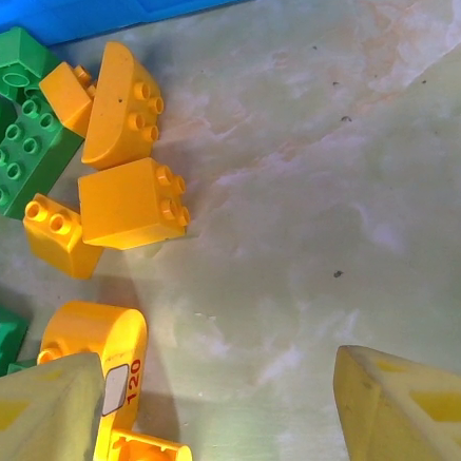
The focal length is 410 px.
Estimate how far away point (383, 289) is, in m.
0.172
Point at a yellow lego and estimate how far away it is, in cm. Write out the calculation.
Position in the image: (131, 203)
Edge pixels: (82, 216), (183, 192)
Size in pixels = √((183 − 82)² + (216 − 192)²) = 104 px
Physical size ≈ 4.9 cm
Distance = focal length × physical size ÷ size in pixels = 410 × 4.9 ÷ 104 = 19.3 cm
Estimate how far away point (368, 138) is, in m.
0.187
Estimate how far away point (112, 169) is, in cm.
18.8
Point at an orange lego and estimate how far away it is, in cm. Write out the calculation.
Position in the image: (52, 224)
Edge pixels: (24, 217), (98, 258)
Size in pixels = √((98 − 24)² + (258 − 217)²) = 85 px
Physical size ≈ 4.1 cm
Distance = focal length × physical size ÷ size in pixels = 410 × 4.1 ÷ 85 = 19.8 cm
